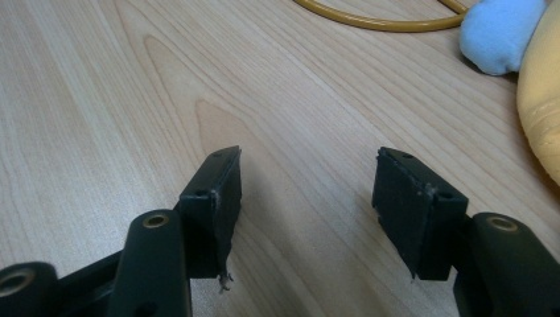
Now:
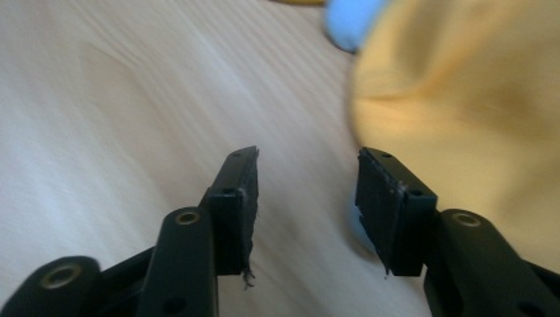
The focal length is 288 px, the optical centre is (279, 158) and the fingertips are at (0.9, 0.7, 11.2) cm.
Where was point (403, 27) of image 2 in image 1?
out of view
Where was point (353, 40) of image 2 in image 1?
[509, 60]
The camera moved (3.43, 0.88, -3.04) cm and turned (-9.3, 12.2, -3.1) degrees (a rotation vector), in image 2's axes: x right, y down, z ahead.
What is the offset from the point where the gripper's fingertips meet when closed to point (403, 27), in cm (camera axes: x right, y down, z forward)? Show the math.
Same point in image 1: out of view, so can't triangulate
Estimated depth ≈ 16.5 cm
Right of the camera = (x − centre x) × depth ÷ focal length = (403 − 279) × 16.5 ÷ 288 = 7.1 cm
Down from the camera = (y − centre y) × depth ÷ focal length = (27 − 158) × 16.5 ÷ 288 = -7.5 cm
Offset = (right, down, depth) − fingertips = (7.1, -7.5, 16.5) − (0.9, 0.7, 11.2) = (6.2, -8.2, 5.3) cm
Between the fingers? no
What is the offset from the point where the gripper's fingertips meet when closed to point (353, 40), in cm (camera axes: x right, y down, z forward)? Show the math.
Same point in image 1: (509, 60)
Lens distortion: small
With the camera's turn undone = (509, 60) rotated by (9.3, -12.2, 3.1) degrees = (438, 32)
Disparity in x = 438 − 353 = 85 px
Pixels from centre = 438 − 279 = 159 px
Depth = (focal length × move right − pixels from centre × move ahead) ÷ disparity = (288 × 3.43 − 159 × (-3.04)) ÷ 85 = (987.84 − (-483.36)) ÷ 85 = 1471.2 ÷ 85 = 17.3 cm
Right of the camera = (x − centre x) × depth ÷ focal length = (353 − 279) × 17.3 ÷ 288 = 4.4 cm
Down from the camera = (y − centre y) × depth ÷ focal length = (40 − 158) × 17.3 ÷ 288 = -7.1 cm
Offset = (right, down, depth) − fingertips = (4.4, -7.1, 17.3) − (0.9, 0.7, 11.2) = (3.5, -7.8, 6.1) cm
Between the fingers? no
